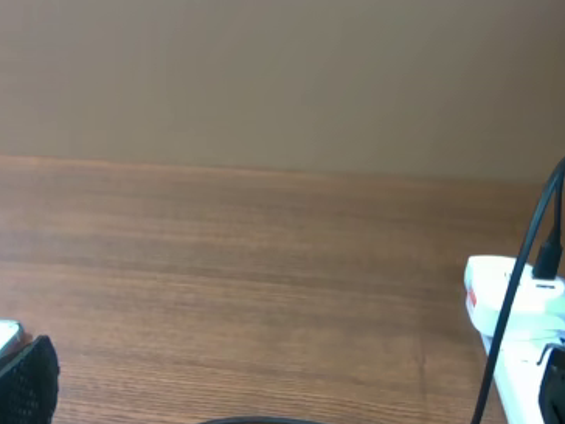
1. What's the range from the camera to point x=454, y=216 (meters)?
It's 0.545 m away.
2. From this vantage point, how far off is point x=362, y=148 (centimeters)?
The depth is 62.6 cm.
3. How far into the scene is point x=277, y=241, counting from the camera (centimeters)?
Estimated at 49.5 cm.
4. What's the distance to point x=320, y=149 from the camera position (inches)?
Approximately 24.9 in.
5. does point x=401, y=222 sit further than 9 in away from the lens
Yes
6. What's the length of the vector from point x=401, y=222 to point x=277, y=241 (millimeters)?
About 138 mm, straight-line.
